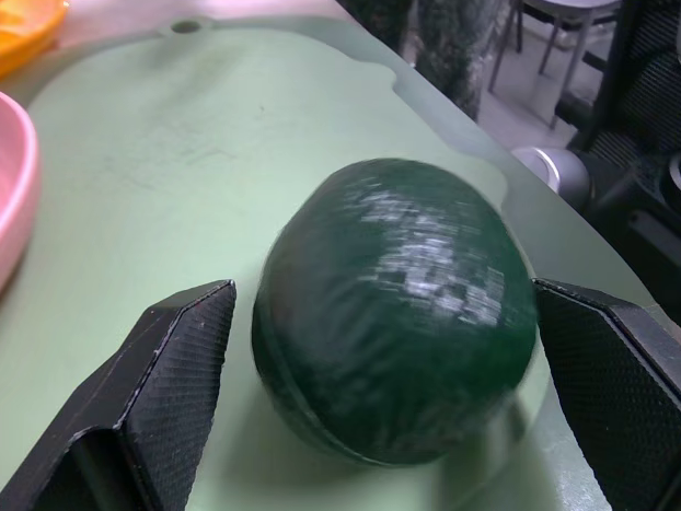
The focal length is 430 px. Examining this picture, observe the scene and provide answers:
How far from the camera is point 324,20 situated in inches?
10.93

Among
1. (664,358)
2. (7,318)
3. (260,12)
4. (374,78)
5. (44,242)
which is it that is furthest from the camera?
(260,12)

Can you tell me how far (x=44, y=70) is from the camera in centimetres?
22.8

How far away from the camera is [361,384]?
0.231 feet

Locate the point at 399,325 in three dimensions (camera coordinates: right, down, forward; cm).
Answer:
(1.0, 1.1, 7.1)

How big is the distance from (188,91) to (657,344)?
0.21 m

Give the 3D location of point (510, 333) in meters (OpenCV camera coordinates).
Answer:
(0.030, 0.014, 0.076)

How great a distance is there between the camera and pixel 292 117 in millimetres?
192

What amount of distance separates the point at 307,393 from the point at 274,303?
18mm

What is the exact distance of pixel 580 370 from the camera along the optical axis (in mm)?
81

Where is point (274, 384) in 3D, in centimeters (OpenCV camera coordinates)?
(-1.2, 2.4, 7.8)

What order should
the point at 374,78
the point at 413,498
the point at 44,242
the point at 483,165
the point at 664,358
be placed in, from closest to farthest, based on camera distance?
the point at 664,358
the point at 413,498
the point at 44,242
the point at 483,165
the point at 374,78

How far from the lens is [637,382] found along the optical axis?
0.215ft

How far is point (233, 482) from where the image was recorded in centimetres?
9.0

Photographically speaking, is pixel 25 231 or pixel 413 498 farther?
pixel 25 231

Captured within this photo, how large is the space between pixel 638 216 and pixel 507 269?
233 mm

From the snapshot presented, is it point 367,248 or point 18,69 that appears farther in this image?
point 18,69

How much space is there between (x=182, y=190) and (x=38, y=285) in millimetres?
55

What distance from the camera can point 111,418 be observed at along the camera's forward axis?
5.7cm

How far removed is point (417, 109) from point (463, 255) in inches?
5.28

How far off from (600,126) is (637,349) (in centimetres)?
62.1

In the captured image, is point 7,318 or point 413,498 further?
point 7,318

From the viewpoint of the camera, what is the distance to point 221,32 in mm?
262
